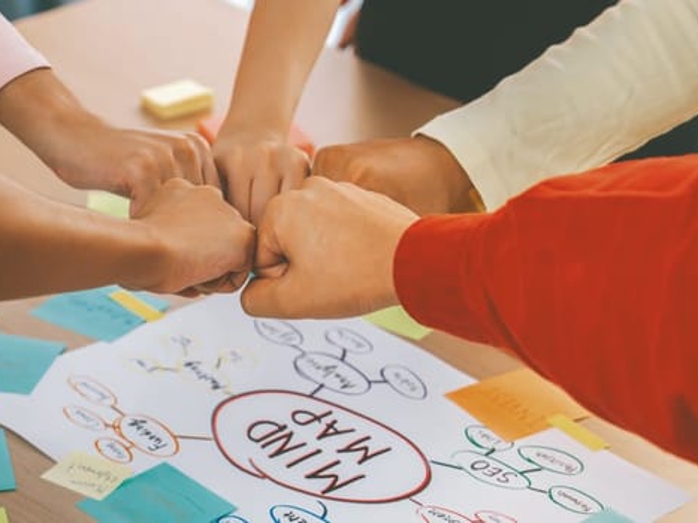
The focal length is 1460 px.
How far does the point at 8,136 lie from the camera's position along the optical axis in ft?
4.47

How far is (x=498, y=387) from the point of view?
1047 mm

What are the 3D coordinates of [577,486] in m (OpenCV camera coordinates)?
(0.15, 0.15, 0.95)

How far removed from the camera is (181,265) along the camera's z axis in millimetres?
1019

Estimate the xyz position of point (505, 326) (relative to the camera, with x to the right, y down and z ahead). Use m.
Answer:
(0.09, 0.04, 0.82)

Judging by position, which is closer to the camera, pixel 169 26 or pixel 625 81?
pixel 625 81

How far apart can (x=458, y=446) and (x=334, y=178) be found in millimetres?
304

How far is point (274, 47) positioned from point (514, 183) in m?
0.24

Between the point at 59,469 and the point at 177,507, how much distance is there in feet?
0.28

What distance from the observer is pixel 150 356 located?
1.06 m

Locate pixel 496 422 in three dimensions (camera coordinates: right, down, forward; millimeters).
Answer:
(102, 111, 1010)

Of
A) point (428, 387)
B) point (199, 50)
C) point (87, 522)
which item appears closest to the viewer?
point (87, 522)

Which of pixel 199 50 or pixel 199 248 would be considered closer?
pixel 199 248

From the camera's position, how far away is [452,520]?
35.7 inches

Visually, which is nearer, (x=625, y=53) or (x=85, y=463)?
(x=85, y=463)

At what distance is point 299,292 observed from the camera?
1026mm

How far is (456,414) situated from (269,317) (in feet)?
0.54

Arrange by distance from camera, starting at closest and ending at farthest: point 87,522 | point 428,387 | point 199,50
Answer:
point 87,522, point 428,387, point 199,50

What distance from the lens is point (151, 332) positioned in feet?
3.58

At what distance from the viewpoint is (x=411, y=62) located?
1.56 meters

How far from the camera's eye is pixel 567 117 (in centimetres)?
120

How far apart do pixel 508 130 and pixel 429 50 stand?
37cm

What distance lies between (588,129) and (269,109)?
0.87 ft
